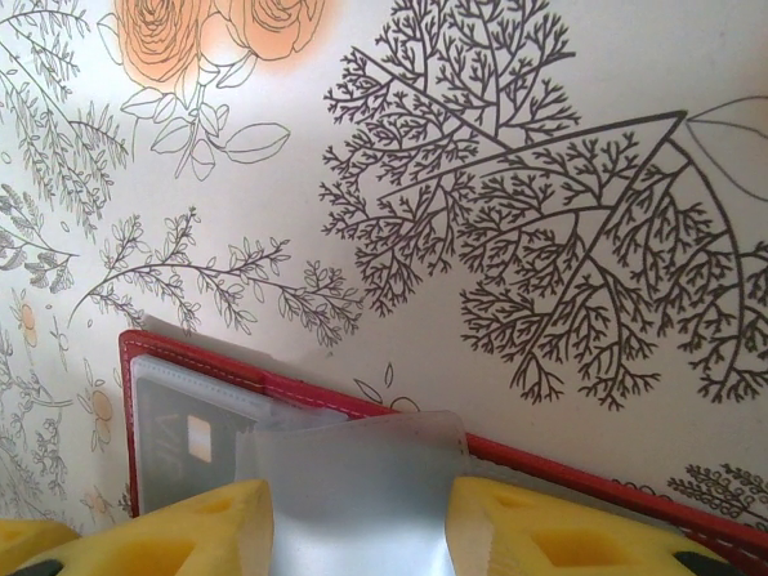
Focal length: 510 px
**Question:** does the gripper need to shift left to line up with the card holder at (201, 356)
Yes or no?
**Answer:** yes

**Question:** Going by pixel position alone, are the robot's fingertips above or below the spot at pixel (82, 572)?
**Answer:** above

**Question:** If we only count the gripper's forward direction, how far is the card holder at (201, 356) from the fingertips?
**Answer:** 4.8 cm

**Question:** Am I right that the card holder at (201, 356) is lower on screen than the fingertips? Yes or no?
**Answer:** no

